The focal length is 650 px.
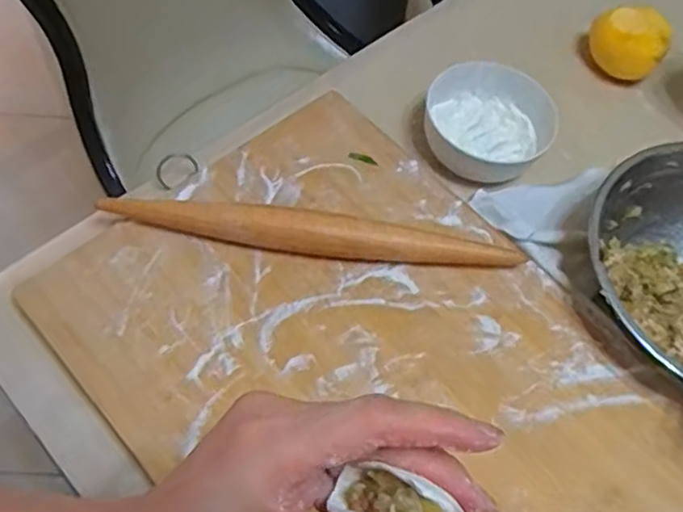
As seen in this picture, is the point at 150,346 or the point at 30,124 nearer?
the point at 150,346

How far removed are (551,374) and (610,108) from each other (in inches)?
11.98

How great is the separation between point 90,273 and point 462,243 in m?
0.274

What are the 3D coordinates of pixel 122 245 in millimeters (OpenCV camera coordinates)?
(-164, -8, 486)

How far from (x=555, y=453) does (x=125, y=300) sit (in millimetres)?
317

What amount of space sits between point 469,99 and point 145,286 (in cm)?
32.7

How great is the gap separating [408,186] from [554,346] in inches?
6.70

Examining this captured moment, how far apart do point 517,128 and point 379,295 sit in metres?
0.219

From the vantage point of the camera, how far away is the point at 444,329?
0.475m

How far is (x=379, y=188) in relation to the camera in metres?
0.535

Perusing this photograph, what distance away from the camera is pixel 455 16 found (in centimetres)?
67.3

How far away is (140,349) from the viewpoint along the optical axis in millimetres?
454

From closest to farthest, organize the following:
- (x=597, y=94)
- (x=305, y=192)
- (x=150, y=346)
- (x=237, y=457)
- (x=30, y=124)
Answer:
(x=237, y=457) → (x=150, y=346) → (x=305, y=192) → (x=597, y=94) → (x=30, y=124)

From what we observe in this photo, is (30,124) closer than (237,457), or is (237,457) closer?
(237,457)

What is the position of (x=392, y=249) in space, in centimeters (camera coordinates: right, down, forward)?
(3.8, -0.5, 48.5)

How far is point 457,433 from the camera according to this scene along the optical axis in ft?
0.711

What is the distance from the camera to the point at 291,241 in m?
0.484

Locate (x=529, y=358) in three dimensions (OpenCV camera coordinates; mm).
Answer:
(135, 74, 468)

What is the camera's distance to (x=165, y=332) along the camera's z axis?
45.8cm

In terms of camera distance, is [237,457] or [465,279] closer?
[237,457]

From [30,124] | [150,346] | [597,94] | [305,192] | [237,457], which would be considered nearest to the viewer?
[237,457]

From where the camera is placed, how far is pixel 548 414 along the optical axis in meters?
0.449

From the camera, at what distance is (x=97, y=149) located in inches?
30.65
